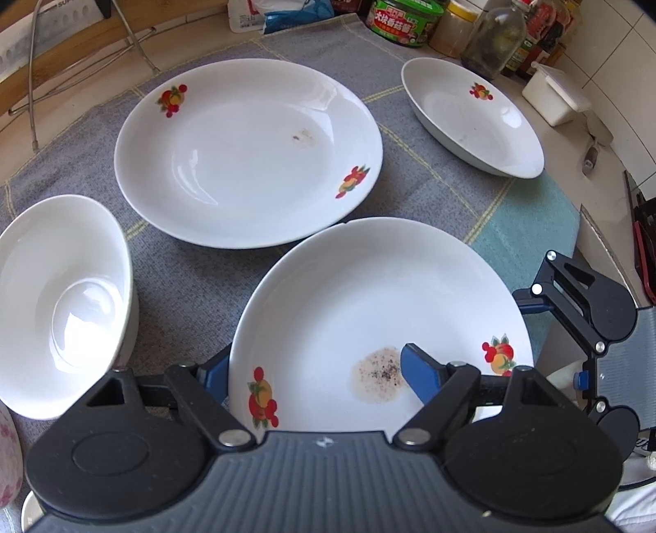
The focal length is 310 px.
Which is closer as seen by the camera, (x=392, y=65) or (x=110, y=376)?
(x=110, y=376)

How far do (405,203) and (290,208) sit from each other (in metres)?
0.088

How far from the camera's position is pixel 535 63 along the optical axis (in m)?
0.325

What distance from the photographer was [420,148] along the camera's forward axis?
0.249m

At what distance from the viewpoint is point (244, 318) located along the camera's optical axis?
5.05 inches

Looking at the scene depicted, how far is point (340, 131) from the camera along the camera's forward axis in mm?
212

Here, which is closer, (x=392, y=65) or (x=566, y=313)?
(x=566, y=313)

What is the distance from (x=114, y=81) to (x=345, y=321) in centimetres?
32.8

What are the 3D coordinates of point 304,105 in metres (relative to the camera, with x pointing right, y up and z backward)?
(-0.016, 0.138, -0.222)

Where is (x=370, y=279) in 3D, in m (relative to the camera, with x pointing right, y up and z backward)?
(0.026, -0.002, -0.169)

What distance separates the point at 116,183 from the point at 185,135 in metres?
0.063

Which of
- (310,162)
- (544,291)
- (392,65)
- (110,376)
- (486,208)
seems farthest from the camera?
(392,65)

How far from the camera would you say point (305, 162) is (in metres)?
0.209

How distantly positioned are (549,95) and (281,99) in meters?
0.464

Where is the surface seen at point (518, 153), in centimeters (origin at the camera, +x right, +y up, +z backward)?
(21.6, 13.5, -27.0)

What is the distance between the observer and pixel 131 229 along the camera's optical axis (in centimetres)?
16.9

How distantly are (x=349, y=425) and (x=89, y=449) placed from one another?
0.124 m

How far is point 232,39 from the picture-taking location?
27.2cm

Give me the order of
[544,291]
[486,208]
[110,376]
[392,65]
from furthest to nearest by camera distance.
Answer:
[392,65] → [486,208] → [544,291] → [110,376]

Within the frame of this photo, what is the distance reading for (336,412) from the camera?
143 millimetres

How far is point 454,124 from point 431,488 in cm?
32.6

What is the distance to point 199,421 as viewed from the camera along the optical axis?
2.51 inches

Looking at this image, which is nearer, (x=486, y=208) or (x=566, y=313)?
(x=566, y=313)
